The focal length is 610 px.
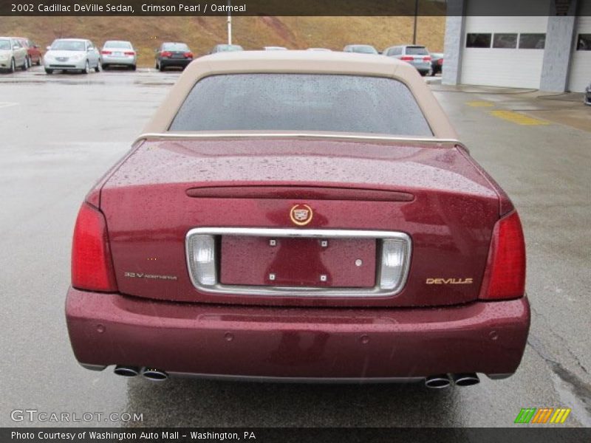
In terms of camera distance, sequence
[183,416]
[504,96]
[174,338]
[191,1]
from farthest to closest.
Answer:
[191,1] → [504,96] → [183,416] → [174,338]

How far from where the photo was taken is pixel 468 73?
1024 inches

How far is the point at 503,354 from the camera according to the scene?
94.6 inches

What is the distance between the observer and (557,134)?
1233cm

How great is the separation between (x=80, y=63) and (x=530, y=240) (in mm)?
27243

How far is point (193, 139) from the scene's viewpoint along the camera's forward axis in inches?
117

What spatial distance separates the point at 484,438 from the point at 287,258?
1240 mm

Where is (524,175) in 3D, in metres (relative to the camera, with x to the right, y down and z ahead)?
(3.14, -0.63, 8.36)

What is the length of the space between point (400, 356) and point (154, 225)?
1063mm

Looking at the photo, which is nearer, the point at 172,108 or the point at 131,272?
the point at 131,272

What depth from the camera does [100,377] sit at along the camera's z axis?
124 inches

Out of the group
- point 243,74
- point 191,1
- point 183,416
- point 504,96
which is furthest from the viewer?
point 191,1

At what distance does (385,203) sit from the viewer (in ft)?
7.58

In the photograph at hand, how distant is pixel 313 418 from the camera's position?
2812 millimetres

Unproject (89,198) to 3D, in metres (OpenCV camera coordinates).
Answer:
(-0.83, -0.09, 2.45)

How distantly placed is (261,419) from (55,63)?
28693 mm

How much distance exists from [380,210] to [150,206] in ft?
2.88

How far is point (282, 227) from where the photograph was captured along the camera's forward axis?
7.52ft

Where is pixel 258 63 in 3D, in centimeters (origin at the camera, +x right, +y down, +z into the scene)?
(-21, -90, 351)

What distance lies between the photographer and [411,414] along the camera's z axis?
2867 mm

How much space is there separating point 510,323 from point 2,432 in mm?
2227

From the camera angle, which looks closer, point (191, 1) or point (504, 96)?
point (504, 96)

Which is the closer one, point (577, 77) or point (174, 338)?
point (174, 338)
